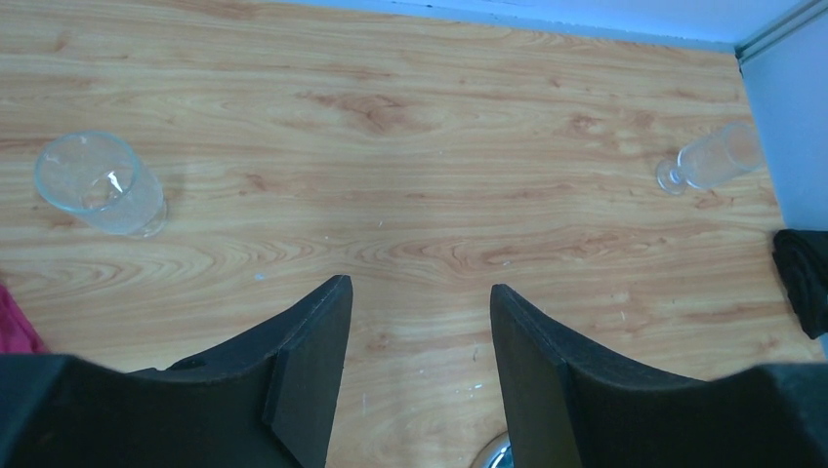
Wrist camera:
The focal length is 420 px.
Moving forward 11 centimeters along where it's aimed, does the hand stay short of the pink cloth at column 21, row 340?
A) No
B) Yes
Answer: A) No
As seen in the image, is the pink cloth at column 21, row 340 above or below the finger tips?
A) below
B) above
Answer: A) below
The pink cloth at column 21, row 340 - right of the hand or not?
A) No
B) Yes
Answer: A) No
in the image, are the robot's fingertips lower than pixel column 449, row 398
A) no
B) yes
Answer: A) no
